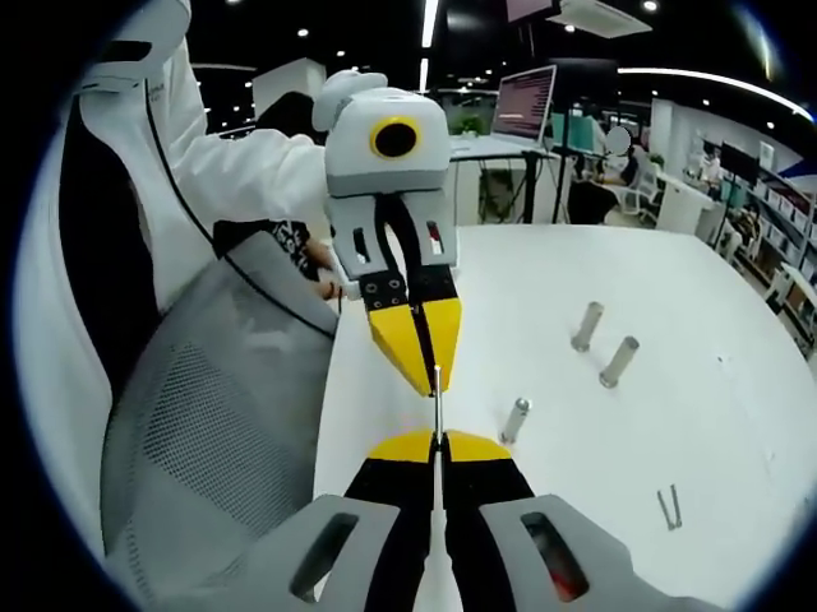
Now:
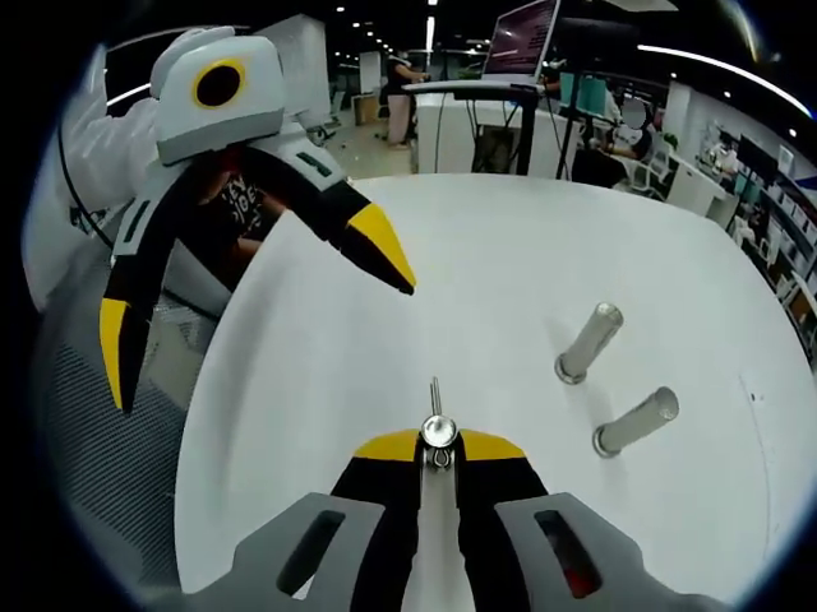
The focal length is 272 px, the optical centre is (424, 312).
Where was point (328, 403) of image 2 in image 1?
hidden
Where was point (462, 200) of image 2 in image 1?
[495, 247]
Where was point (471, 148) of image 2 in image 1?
[477, 190]
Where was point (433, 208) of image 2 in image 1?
[476, 254]
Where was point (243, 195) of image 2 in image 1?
[290, 239]
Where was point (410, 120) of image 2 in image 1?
hidden
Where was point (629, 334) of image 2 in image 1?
[615, 325]
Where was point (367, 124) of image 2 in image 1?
hidden
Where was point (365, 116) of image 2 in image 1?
hidden
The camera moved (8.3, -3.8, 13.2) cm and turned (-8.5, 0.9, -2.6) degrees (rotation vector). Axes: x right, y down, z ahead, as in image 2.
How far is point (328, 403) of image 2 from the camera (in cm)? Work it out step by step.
In image 1: hidden, so can't triangulate
Estimated depth ≈ 16.7 cm
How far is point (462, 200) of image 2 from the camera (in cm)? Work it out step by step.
In image 1: (495, 247)
Lens distortion: small
With the camera's turn undone = (495, 247) rotated by (8.5, -0.9, 2.6) degrees = (498, 206)
Shift in x = 498 - 462 = 36 px
Pixels from centre = 498 - 424 = 74 px
Depth = (focal length × move right - pixels from centre × move ahead) / shift = (272 × 8.3 - 74 × 13.2) / 36 = (2257.6 - 976.8) / 36 = 1280.8 / 36 = 35.6 cm
